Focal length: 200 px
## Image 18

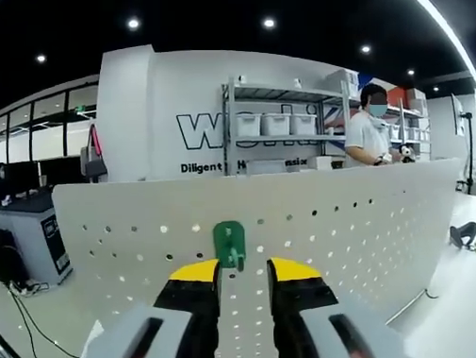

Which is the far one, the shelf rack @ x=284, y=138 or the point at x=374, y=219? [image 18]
Between the shelf rack @ x=284, y=138 and the point at x=374, y=219, the one lying at greater depth is the shelf rack @ x=284, y=138.
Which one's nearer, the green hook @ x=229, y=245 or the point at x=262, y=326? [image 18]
The green hook @ x=229, y=245 and the point at x=262, y=326 differ in depth, and the closer of them is the green hook @ x=229, y=245.
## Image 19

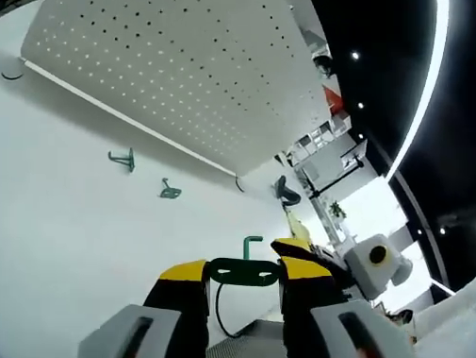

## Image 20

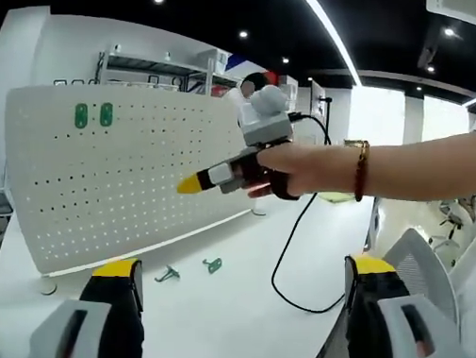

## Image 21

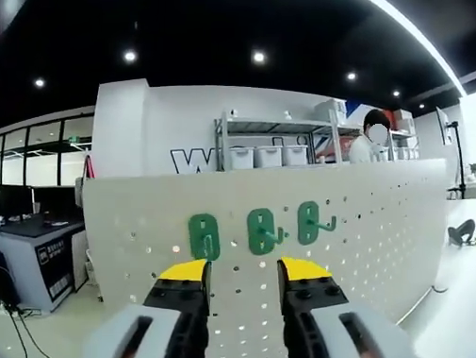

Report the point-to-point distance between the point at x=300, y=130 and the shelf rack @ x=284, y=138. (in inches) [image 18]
From the point at x=300, y=130 to the shelf rack @ x=284, y=138 it is 8.1 inches.
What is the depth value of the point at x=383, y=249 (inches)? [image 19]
The estimated depth of the point at x=383, y=249 from the camera is 7.3 inches.
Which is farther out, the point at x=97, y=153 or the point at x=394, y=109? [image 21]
Out of the point at x=97, y=153 and the point at x=394, y=109, the one further from the camera is the point at x=394, y=109.
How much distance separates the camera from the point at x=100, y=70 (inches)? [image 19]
The point at x=100, y=70 appears at a camera distance of 9.3 inches.
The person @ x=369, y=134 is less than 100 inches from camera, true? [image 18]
yep
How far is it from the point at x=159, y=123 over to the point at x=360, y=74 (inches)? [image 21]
The distance of the point at x=159, y=123 from the point at x=360, y=74 is about 138.6 inches.
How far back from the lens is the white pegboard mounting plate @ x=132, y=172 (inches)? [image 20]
Relative to the camera, the white pegboard mounting plate @ x=132, y=172 sits at a depth of 14.5 inches.
